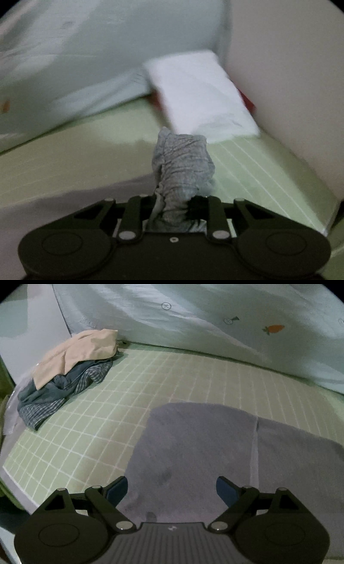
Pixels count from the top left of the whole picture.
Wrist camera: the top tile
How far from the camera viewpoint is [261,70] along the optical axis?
38.5 cm

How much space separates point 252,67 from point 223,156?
30.9 centimetres

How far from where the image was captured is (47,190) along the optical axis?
10.00 inches

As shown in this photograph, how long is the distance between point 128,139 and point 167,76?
193mm

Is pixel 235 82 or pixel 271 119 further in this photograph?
pixel 235 82

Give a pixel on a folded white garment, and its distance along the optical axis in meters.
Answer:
[200, 94], 0.361 meters

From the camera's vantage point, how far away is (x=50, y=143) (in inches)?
14.40

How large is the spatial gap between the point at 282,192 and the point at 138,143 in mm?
330

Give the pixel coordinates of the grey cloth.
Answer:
(183, 165)

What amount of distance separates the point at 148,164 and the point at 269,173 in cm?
25.6

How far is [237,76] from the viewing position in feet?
1.578

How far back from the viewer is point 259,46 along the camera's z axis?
0.355 metres

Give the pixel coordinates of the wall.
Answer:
(290, 65)

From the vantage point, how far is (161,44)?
1.384 feet

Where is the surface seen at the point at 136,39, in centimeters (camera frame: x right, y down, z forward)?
(-11.0, -30.7, 37.4)

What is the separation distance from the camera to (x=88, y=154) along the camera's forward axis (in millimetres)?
337

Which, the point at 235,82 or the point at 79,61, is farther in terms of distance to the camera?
the point at 235,82

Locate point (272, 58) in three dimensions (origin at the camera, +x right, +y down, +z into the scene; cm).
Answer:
(27.1, -24.7, 33.1)

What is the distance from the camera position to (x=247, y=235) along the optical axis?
0.167 feet

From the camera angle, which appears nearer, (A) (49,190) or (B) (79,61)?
(A) (49,190)
